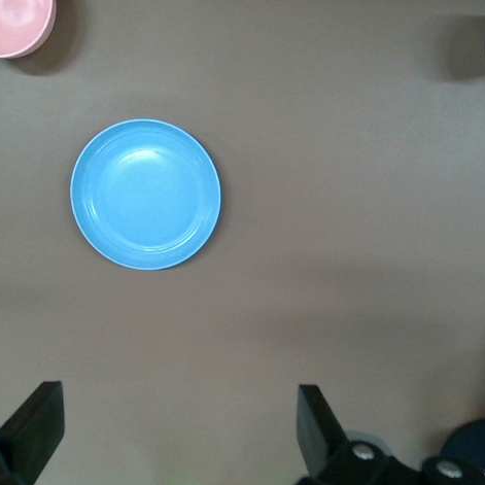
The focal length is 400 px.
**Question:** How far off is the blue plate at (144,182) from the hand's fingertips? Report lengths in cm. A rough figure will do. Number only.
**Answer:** 41

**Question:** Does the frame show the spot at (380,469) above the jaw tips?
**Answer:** no

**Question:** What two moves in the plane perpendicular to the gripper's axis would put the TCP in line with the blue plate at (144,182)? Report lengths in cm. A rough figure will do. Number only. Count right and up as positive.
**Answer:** [-7, 10]

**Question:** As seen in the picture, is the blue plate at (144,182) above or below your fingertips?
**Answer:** above

